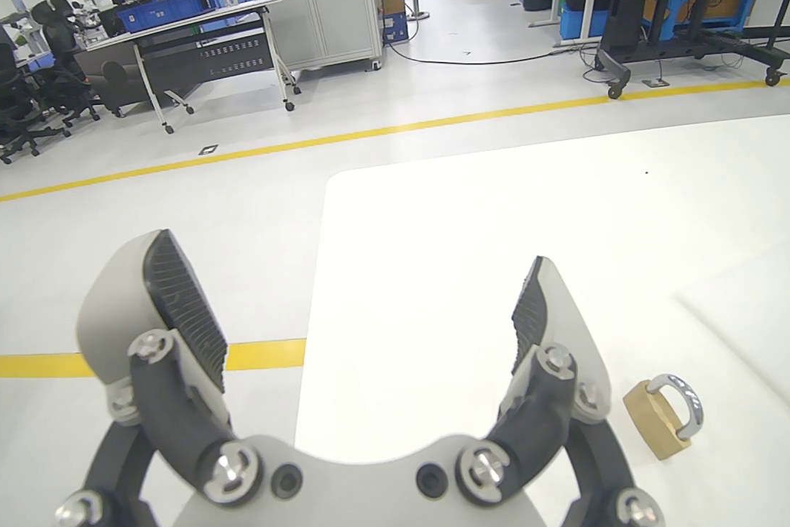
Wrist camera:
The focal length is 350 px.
Question: Teleop here, how wide is the padlock so I can set the jaws?
[a] 32 millimeters [b] 45 millimeters
Answer: b

Question: Depth estimate for the padlock, please.
[a] 222 millimeters [b] 444 millimeters
Answer: a

